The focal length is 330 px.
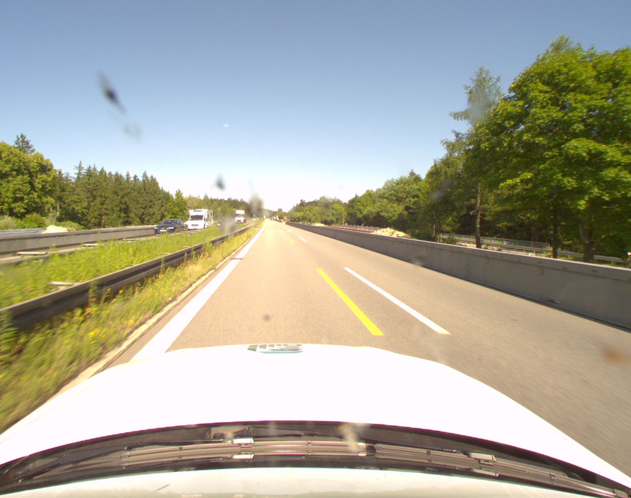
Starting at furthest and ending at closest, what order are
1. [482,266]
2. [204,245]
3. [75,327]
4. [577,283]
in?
[204,245] > [482,266] > [577,283] > [75,327]

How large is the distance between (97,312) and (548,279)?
7217 mm

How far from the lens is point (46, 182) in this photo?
55.7 m

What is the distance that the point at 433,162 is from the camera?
25831 mm

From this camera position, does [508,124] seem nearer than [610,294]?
No

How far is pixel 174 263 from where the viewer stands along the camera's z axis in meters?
8.37

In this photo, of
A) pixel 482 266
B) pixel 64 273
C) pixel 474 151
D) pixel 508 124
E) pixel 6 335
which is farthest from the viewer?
pixel 474 151

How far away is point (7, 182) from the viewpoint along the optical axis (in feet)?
163

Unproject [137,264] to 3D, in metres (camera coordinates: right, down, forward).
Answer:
(-3.22, 0.29, 5.69)

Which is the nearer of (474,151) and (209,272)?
(209,272)

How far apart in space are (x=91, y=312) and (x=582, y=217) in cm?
1577

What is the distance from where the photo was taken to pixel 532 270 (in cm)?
682

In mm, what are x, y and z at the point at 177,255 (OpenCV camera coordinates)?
(-3554, 157, 8149)

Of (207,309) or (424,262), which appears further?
(424,262)

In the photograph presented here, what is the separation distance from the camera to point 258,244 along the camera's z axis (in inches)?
823

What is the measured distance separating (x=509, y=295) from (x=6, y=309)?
25.0 ft

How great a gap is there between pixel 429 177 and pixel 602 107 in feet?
46.4

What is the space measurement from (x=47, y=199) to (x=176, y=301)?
69780 millimetres

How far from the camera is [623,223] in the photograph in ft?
44.3

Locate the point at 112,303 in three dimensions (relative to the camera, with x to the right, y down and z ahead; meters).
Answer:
(-2.65, 0.70, 4.09)

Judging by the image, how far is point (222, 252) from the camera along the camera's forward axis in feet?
41.1

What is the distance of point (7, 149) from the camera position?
4905 centimetres

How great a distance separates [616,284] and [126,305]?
22.9 ft
